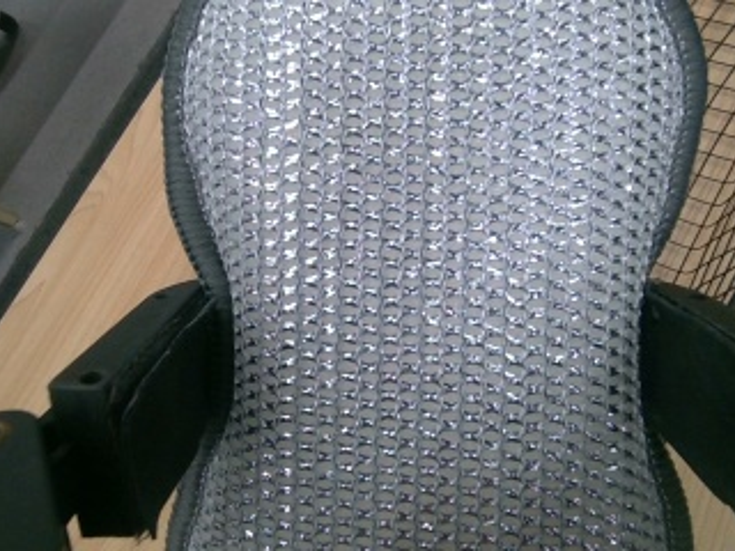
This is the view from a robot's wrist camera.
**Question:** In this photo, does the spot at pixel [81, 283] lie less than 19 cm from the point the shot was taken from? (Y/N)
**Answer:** N.

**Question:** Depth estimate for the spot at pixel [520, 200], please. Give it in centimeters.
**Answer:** 7.8 cm.

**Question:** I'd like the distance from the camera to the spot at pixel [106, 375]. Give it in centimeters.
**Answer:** 6.1 cm.

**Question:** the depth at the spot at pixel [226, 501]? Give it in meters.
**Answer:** 0.082 m.

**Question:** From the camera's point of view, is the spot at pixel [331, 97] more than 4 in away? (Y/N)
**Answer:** N.

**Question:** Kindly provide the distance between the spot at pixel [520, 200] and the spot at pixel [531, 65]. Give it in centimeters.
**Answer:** 2.1 cm.

